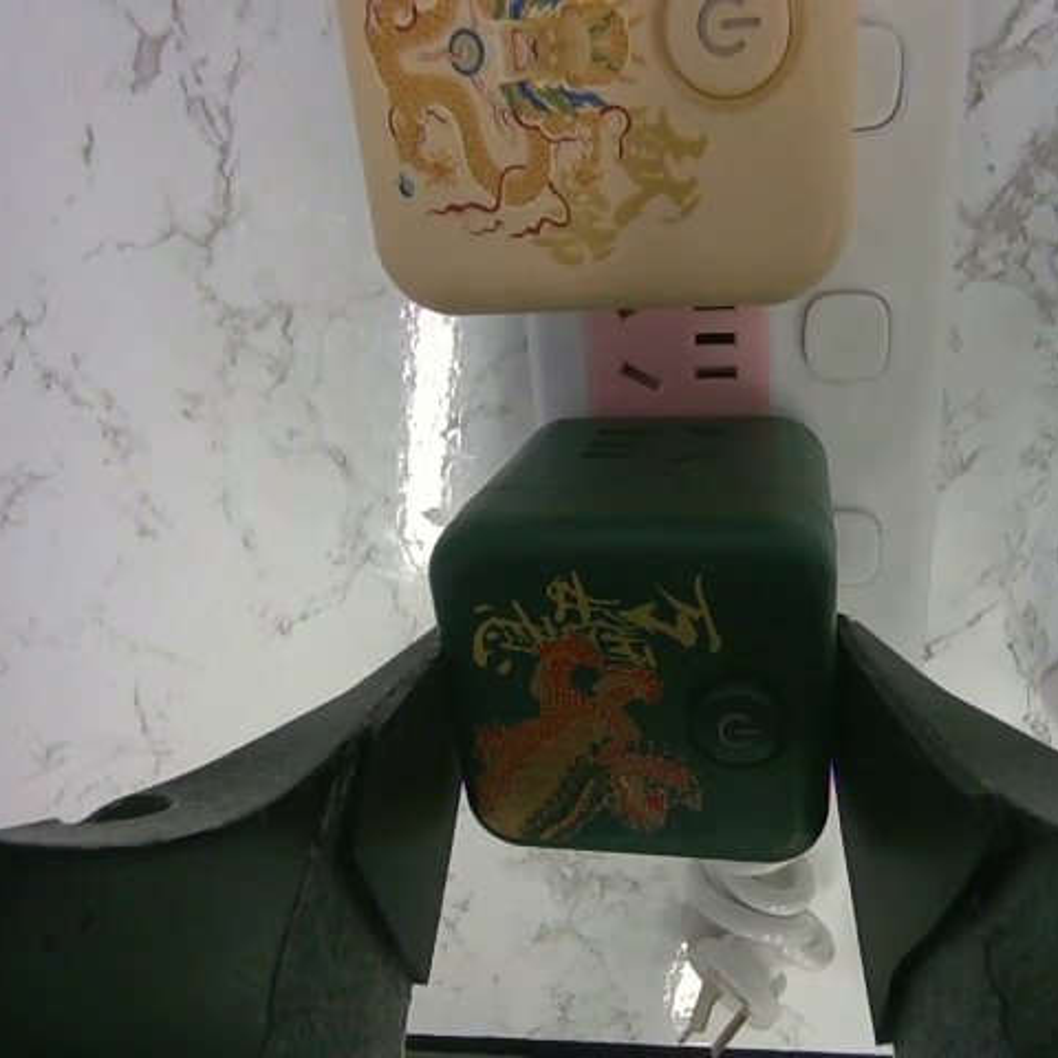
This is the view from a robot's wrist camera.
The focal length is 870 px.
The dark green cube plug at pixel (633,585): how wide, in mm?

approximately 54 millimetres

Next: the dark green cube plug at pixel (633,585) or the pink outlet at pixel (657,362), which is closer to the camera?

the dark green cube plug

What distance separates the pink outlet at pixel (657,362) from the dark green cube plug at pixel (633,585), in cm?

approximately 6.0 centimetres

